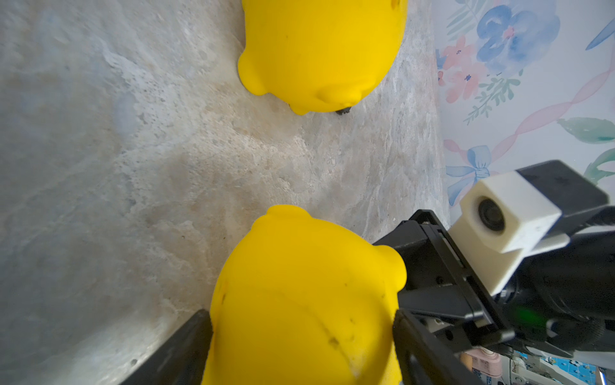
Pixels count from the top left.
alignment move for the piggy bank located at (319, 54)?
Go 0.9 centimeters to the right and 9.9 centimeters up.
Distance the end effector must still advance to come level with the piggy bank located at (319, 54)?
Roughly 7.0 centimeters ahead of the tips.
